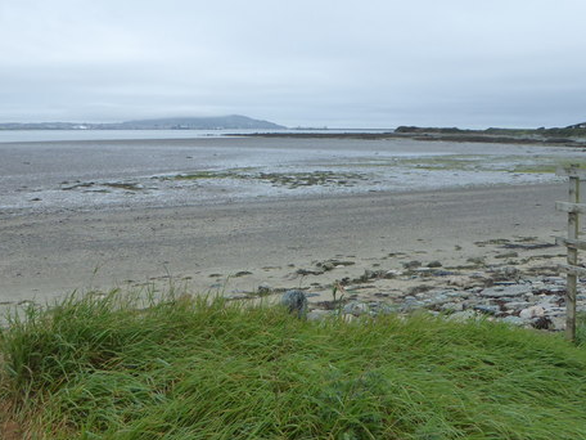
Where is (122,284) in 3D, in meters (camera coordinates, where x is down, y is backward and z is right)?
(1.15, -10.78, -3.03)

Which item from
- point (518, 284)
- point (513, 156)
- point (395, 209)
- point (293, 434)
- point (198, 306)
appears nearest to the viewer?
point (293, 434)

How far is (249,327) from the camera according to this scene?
4542 millimetres

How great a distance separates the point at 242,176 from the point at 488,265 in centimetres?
2245

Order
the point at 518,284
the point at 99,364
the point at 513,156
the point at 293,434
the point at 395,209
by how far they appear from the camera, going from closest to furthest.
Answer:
the point at 293,434 → the point at 99,364 → the point at 518,284 → the point at 395,209 → the point at 513,156

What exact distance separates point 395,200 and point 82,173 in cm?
2137

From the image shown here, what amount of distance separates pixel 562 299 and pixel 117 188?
21.8 meters

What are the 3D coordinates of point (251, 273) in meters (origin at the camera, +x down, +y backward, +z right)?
(1.00, -11.44, -0.79)

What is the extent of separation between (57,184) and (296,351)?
90.4 feet

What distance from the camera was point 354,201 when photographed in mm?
22297

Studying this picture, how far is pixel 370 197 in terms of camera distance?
23537 mm

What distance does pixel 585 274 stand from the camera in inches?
279

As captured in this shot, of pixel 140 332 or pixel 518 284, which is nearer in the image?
pixel 140 332

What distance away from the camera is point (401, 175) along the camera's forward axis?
111 ft

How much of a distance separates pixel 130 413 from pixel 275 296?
6045 mm

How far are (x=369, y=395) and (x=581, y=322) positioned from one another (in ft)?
17.8

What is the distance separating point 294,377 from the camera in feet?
11.8

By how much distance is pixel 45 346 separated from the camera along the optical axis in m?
4.01

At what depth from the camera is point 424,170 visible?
123ft

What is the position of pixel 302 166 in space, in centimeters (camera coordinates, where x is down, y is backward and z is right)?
(-368, -4186, 66)

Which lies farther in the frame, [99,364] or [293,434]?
[99,364]

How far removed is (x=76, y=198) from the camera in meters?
23.6
